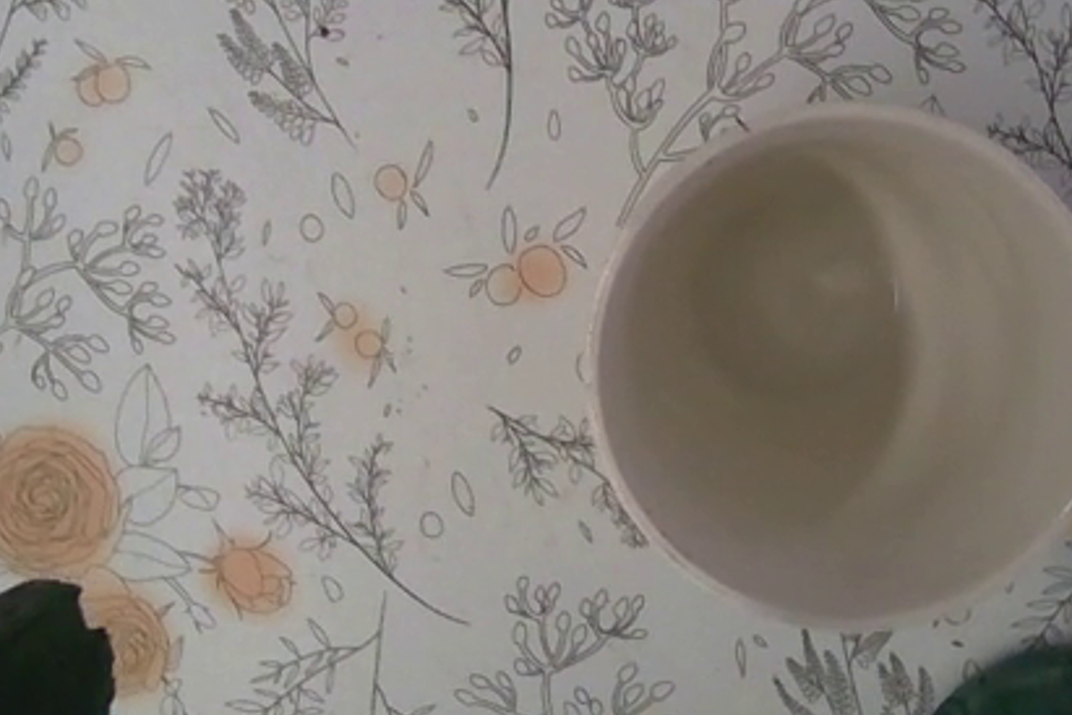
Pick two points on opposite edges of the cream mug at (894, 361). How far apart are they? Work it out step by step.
True size ≈ 7.8 cm
Endpoints: (846, 105), (941, 612)
Size in pixels = sqrt((941 - 846)^2 + (612 - 105)^2) = 516 px
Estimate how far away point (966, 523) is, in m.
0.189
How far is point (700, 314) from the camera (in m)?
0.265
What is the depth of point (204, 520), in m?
0.281
